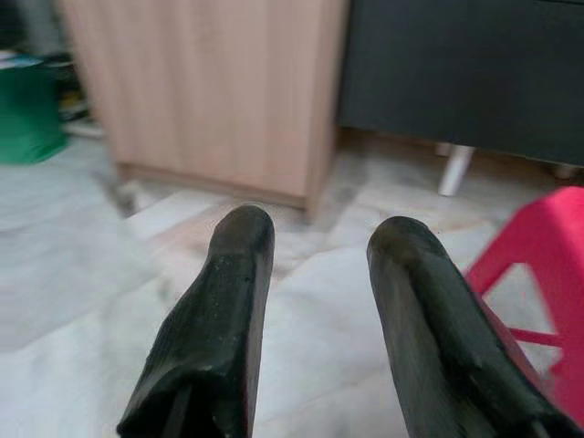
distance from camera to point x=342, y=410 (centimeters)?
About 64.9 centimeters
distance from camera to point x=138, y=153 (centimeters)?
About 99.1 centimeters
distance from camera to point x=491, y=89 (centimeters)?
About 83.9 centimeters
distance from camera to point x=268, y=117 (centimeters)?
About 82.9 centimeters
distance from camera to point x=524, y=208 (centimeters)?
About 42.5 centimeters
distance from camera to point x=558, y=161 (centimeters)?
About 90.0 centimeters
